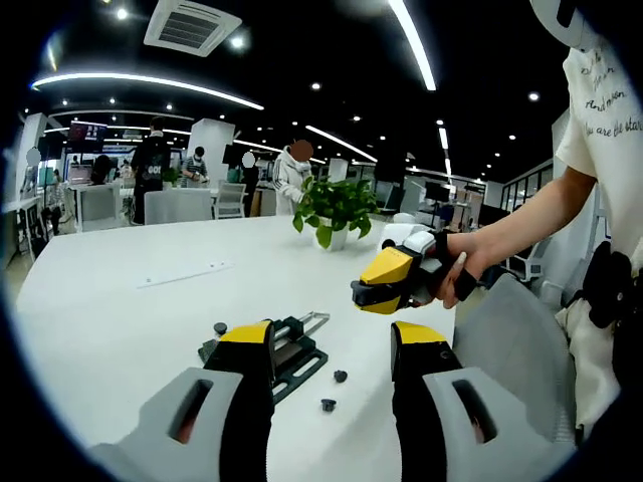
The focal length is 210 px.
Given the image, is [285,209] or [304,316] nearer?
[304,316]

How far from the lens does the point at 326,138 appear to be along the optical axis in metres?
5.081

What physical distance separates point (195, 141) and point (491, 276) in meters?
6.348

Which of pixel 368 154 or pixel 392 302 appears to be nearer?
pixel 392 302

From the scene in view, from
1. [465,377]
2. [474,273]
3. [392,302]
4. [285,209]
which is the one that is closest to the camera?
[465,377]

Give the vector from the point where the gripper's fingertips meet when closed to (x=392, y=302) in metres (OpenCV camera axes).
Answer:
(0.052, 0.003, 0.058)

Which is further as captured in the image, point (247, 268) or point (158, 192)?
point (158, 192)

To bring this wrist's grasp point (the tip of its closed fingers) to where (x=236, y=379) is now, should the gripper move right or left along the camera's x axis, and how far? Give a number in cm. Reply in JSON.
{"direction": "left", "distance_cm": 3.6}

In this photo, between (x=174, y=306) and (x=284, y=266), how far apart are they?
359 mm

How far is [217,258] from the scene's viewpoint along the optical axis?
1.937ft

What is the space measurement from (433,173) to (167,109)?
7159mm

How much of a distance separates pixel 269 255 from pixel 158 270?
37.7cm

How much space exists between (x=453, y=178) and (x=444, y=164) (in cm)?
45.7

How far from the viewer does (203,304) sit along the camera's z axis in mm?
359

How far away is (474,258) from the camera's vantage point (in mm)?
219

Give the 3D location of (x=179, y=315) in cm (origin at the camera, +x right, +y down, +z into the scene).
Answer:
(-28.1, 15.6, 30.2)

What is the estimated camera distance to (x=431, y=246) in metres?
0.188

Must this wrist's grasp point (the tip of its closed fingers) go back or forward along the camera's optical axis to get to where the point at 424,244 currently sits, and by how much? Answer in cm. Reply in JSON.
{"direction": "forward", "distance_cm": 6.5}

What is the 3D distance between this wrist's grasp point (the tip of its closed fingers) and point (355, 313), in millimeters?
341

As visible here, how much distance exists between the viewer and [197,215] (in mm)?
1103

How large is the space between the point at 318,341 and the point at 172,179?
9.155 ft

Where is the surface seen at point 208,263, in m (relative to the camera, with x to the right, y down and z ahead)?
(-0.351, 0.090, 0.542)

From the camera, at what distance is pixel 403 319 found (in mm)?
422

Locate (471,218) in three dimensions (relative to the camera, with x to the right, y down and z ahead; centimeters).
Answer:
(359.2, -35.8, 449.2)

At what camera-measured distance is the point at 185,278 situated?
43.7 centimetres

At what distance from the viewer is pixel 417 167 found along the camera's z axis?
17.393 ft

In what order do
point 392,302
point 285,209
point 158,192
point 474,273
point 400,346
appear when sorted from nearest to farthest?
point 400,346, point 392,302, point 474,273, point 158,192, point 285,209
